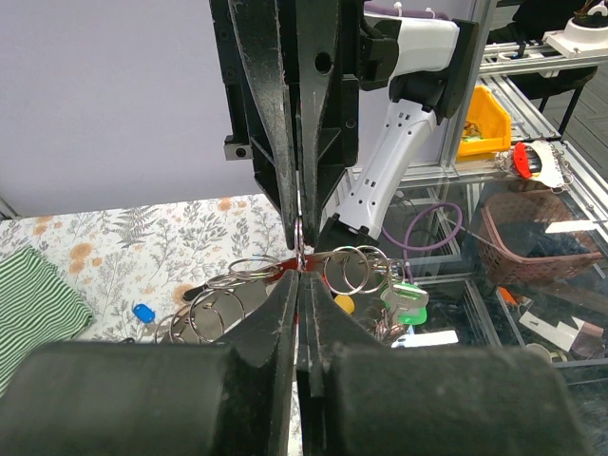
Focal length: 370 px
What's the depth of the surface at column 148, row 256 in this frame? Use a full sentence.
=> The surface at column 148, row 256 appears at a camera distance of 71.1 cm.
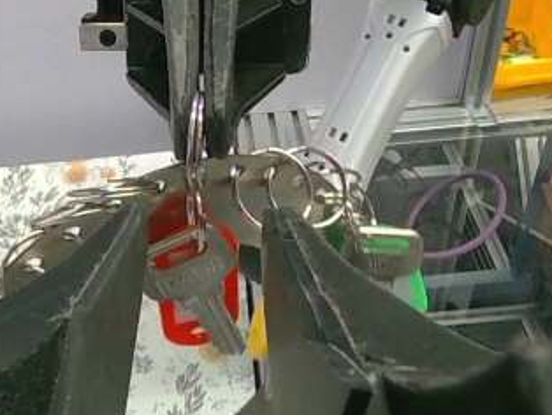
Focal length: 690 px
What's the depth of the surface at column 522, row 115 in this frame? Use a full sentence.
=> The surface at column 522, row 115 appears at a camera distance of 85.2 cm.
